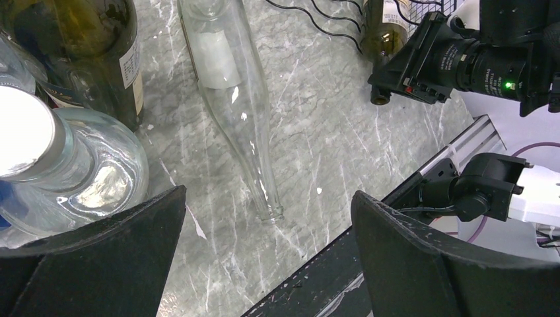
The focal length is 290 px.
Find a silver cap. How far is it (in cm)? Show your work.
Pixel: (32, 127)
Edge pixels: (33, 96), (33, 177)
Apparent size = 177 - 96 = 81 px
True size ≈ 3.1 cm
Depth = focal length × true size / apparent size = 290 × 3.1 / 81 = 11.1 cm
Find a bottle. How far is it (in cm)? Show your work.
Pixel: (222, 49)
Edge pixels: (211, 115), (269, 100)
Apparent size = √((269 - 211)² + (115 - 100)²) = 60 px
True size ≈ 8.2 cm
Depth = focal length × true size / apparent size = 290 × 8.2 / 60 = 39.6 cm
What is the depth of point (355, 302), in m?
0.409
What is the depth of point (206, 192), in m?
0.358
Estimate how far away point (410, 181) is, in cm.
50.1
